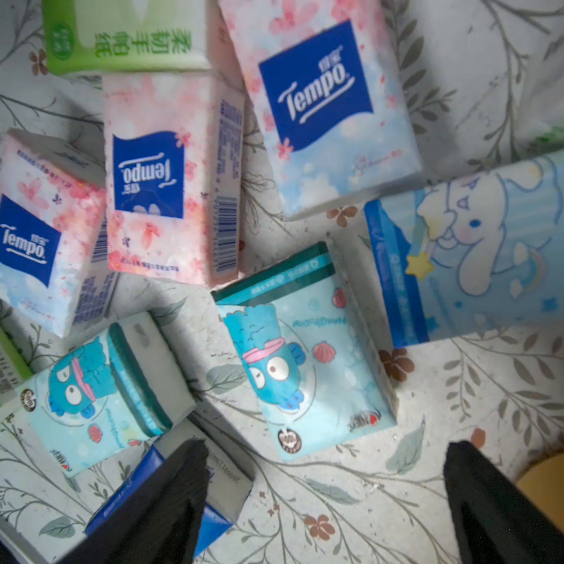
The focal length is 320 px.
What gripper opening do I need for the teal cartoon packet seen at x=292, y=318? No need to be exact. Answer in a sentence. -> The span of the teal cartoon packet seen at x=292, y=318 from edge to edge is 0.05 metres.
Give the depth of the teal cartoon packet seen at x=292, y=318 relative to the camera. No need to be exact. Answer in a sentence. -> In camera coordinates, the teal cartoon packet seen at x=292, y=318 has a depth of 0.12 metres.
